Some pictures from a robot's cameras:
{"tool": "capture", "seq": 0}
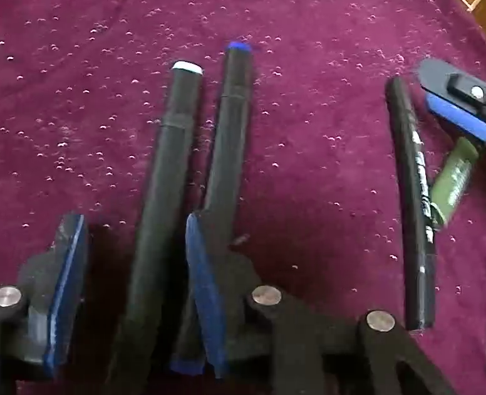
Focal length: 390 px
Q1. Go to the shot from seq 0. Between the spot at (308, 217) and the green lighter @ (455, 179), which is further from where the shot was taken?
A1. green lighter @ (455, 179)

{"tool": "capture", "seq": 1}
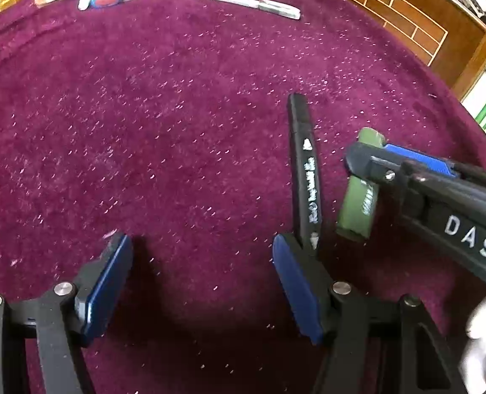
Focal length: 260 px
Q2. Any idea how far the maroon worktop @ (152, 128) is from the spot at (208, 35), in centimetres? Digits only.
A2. 12

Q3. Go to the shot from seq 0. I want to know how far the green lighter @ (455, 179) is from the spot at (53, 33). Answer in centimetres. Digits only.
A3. 23

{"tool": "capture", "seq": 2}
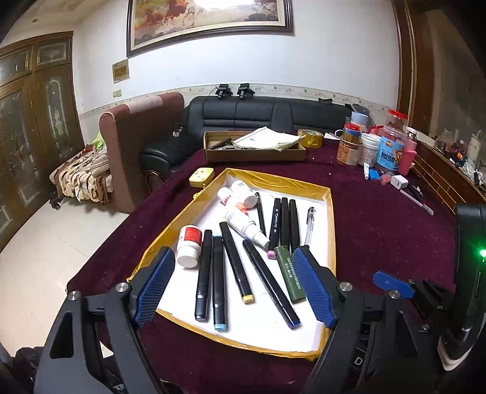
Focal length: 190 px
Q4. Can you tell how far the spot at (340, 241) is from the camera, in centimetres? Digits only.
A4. 28

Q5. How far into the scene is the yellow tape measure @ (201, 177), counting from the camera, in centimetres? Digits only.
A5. 42

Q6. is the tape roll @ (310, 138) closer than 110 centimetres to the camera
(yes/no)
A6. yes

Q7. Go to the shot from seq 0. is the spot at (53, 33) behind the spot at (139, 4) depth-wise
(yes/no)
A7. no

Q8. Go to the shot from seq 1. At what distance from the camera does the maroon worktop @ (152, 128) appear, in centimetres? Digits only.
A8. 15

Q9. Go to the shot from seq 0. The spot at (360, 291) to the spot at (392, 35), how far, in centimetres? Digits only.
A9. 20

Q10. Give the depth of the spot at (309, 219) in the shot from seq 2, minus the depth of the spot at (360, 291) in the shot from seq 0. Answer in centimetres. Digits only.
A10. 14

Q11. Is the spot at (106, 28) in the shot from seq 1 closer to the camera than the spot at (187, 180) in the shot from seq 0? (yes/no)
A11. no

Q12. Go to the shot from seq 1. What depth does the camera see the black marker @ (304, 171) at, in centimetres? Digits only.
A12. 14

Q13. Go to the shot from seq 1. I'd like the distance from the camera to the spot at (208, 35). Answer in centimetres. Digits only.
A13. 20

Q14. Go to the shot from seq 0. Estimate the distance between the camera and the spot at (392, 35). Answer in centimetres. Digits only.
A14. 26

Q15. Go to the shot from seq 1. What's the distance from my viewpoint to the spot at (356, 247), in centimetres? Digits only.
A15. 14

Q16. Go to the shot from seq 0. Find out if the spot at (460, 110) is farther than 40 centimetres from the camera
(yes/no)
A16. no

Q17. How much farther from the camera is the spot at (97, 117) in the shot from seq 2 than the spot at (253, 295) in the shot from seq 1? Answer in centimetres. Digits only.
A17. 196

